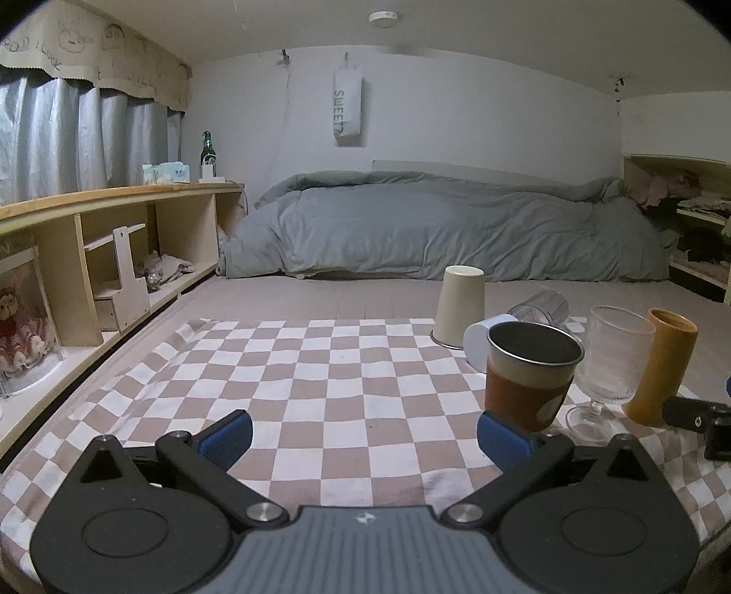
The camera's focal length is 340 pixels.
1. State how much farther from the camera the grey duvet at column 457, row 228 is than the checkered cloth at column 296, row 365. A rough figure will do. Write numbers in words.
Sixty-eight centimetres.
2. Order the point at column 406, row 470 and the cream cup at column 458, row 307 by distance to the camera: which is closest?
The point at column 406, row 470.
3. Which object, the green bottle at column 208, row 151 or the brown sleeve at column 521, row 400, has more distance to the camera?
The green bottle.
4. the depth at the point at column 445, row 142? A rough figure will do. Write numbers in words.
One hundred twenty-eight centimetres.
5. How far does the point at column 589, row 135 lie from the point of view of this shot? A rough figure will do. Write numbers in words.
One hundred twenty-three centimetres.
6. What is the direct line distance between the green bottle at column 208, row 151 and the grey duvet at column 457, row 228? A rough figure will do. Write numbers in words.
One hundred seven centimetres.
